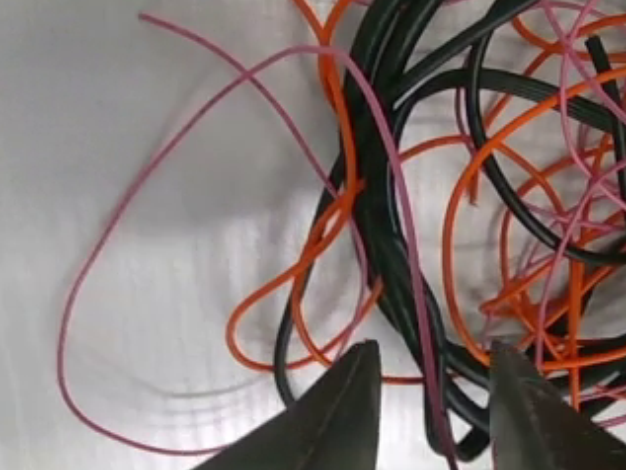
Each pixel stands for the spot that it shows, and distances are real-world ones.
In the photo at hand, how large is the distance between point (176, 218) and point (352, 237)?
41 millimetres

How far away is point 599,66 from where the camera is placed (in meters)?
0.175

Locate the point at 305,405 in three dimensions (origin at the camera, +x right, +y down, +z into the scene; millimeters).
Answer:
(-1, 24, 109)

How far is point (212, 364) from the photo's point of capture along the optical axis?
0.650ft

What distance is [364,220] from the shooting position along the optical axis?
0.579 ft

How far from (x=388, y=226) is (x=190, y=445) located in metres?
0.081

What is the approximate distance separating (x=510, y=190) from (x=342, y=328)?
0.058m

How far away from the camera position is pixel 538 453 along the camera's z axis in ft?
0.284

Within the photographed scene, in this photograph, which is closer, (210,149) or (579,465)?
(579,465)

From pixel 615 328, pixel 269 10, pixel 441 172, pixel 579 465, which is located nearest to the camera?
pixel 579 465

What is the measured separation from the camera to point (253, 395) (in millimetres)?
204

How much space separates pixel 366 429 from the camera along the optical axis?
0.133 m

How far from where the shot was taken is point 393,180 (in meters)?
0.170

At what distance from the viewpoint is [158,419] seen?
7.94 inches

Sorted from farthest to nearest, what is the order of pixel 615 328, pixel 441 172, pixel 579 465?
pixel 615 328 > pixel 441 172 > pixel 579 465

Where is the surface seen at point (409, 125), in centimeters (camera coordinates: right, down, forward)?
(2.3, -2.6, 18.2)

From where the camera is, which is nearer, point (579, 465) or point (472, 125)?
point (579, 465)

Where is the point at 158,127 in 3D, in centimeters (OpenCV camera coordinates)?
(-3.2, -2.3, 17.2)

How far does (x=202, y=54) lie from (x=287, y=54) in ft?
0.057

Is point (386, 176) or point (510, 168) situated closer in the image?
point (386, 176)

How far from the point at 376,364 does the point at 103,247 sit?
0.229 feet

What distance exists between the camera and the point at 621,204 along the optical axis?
177 mm

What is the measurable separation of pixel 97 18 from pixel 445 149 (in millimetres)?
84
